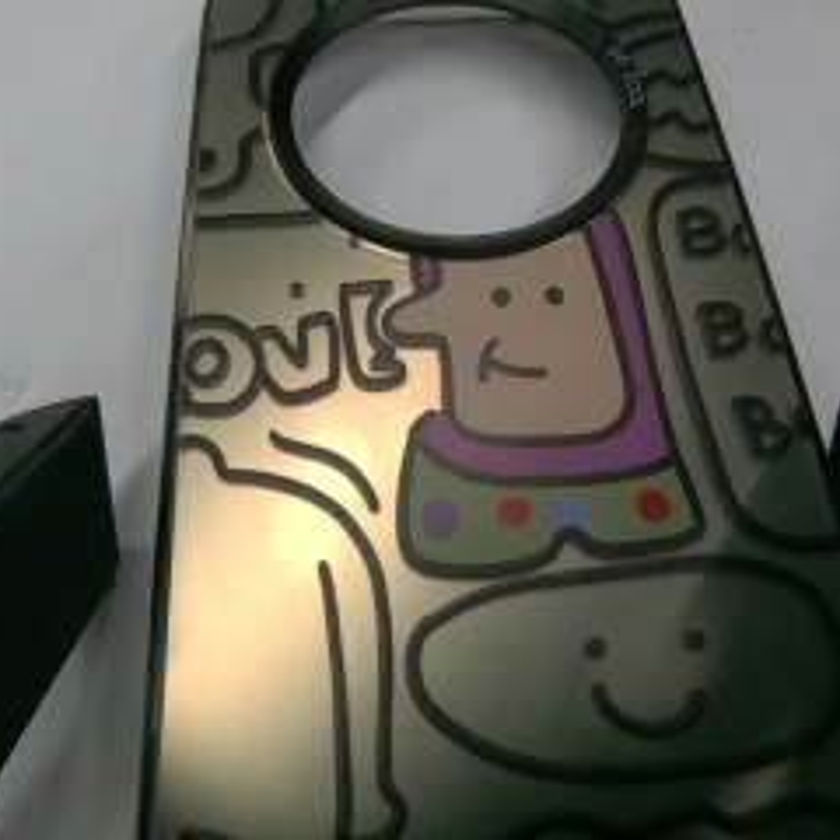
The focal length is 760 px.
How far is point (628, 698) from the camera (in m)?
0.08
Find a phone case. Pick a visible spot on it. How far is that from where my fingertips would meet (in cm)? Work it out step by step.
Where the fingertips would meet: at (449, 433), depth ~ 11.2 cm
Phone case: at (512, 624), depth ~ 8.2 cm
Ahead = object depth - fingertip depth = 8.2 - 11.2 = -3.0 cm
Right of the fingertips ~ 0.4 cm
Down from the fingertips ~ 2.0 cm
Straight-line distance = sqrt(ahead**2 + right**2 + down**2) = sqrt((-3.0)**2 + 0.4**2 + 2.0**2) = 3.6 cm
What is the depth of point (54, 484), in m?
0.08
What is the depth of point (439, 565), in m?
0.08
